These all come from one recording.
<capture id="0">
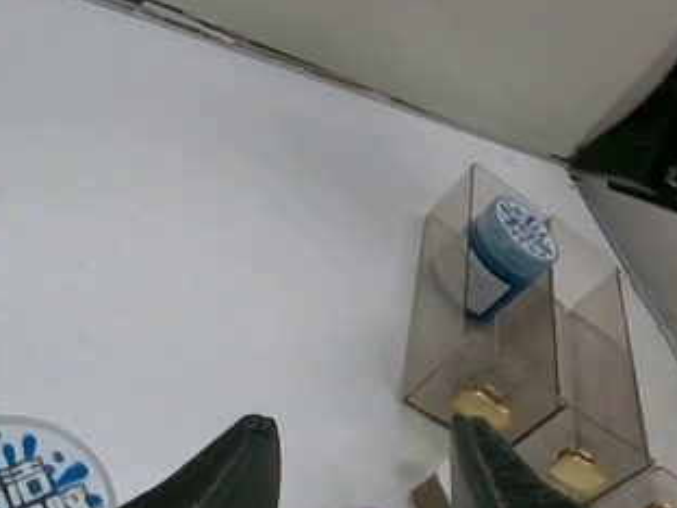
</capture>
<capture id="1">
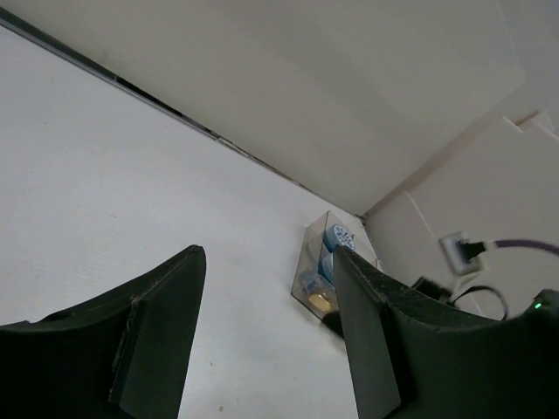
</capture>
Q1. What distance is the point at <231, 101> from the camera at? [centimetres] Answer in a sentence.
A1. It's roughly 68.5 centimeters from the lens.

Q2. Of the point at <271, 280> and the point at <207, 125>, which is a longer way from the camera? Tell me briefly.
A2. The point at <207, 125>.

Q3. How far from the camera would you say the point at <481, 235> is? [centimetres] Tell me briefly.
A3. Roughly 82.6 centimeters from the viewpoint.

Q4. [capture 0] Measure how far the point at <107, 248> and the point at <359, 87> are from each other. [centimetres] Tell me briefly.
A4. approx 39.5 centimeters

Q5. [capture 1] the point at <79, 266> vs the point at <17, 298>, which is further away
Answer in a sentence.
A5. The point at <79, 266> is further away.

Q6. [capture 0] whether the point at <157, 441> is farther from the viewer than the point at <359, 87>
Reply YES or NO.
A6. NO

